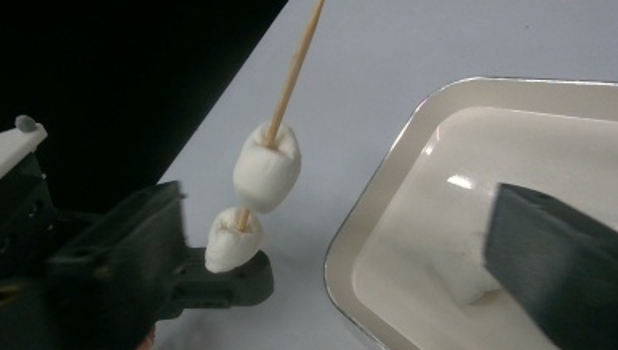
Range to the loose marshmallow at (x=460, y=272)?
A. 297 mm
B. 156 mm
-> B
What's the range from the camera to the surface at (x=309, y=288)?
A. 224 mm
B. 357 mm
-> A
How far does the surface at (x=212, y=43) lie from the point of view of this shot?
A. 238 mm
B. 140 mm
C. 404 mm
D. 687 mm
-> D
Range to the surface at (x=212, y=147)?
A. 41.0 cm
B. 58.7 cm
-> A
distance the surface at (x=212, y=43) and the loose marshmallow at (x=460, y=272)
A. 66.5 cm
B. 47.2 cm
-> A
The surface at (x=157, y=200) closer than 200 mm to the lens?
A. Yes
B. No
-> A
